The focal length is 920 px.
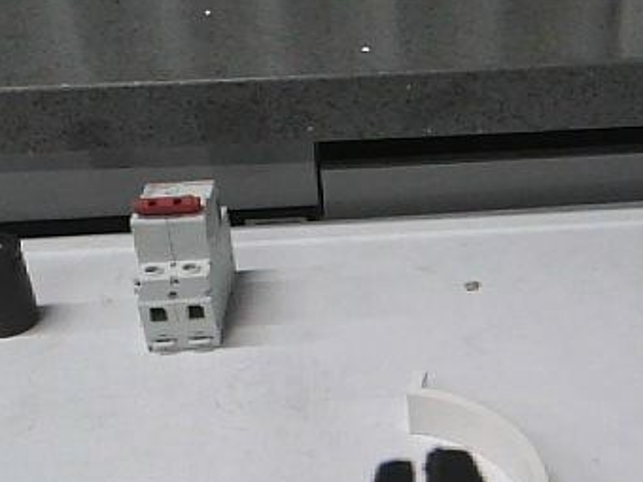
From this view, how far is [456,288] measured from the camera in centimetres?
53.0

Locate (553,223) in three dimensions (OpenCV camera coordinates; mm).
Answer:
(151, -11, 592)

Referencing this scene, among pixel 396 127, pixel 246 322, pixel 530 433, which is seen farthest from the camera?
pixel 396 127

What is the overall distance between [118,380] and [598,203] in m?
0.335

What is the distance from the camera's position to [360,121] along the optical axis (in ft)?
1.894

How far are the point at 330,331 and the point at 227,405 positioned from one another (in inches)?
3.05

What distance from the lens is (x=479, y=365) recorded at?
1.506 feet

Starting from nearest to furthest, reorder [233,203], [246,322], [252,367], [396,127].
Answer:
[252,367] < [246,322] < [396,127] < [233,203]

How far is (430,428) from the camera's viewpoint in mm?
414

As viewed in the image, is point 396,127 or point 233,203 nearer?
point 396,127

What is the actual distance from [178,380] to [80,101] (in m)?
0.198

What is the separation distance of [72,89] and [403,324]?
244 mm

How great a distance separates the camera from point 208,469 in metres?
0.409

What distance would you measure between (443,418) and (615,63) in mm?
266

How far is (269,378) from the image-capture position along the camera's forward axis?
0.468m

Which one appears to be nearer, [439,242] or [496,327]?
[496,327]

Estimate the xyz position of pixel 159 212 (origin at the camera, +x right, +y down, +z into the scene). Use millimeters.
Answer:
(-80, -14, 477)

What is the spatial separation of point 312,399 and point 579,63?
268 mm

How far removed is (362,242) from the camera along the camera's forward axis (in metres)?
0.594

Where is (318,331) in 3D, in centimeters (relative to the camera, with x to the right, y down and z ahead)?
(-0.1, 4.9, 50.3)

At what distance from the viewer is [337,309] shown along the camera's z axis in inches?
20.61

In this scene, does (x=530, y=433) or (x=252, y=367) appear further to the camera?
(x=252, y=367)

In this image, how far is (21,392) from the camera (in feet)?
1.571
